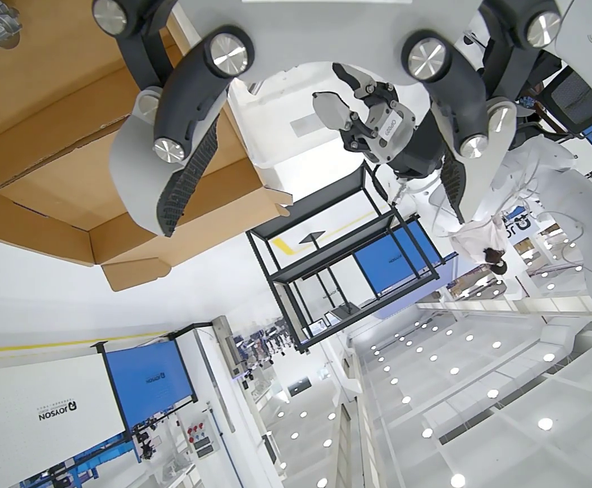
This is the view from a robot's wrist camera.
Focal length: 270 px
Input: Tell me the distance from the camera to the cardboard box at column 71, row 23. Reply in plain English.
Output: The z-distance from the camera to the cardboard box at column 71, row 23 is 23 centimeters.
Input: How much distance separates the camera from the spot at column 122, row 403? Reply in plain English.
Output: Looking through the camera, the spot at column 122, row 403 is about 327 centimeters away.
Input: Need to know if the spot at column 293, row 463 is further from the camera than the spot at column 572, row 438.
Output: Yes
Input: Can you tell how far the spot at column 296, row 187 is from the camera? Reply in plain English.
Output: The spot at column 296, row 187 is at a depth of 67 centimeters.
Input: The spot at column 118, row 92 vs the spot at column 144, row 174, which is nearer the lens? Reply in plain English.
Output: The spot at column 118, row 92 and the spot at column 144, row 174 differ in depth, and the closer of them is the spot at column 144, row 174.
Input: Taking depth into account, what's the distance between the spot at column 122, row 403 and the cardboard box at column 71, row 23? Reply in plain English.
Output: distance from the spot at column 122, row 403 to the cardboard box at column 71, row 23 is roughly 411 centimeters
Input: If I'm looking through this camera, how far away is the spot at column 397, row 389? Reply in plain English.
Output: From where the picture was taken, the spot at column 397, row 389 is about 568 centimeters away.
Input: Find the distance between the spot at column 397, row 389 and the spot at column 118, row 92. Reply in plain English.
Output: The 3D distance between the spot at column 397, row 389 and the spot at column 118, row 92 comes to 673 centimeters.
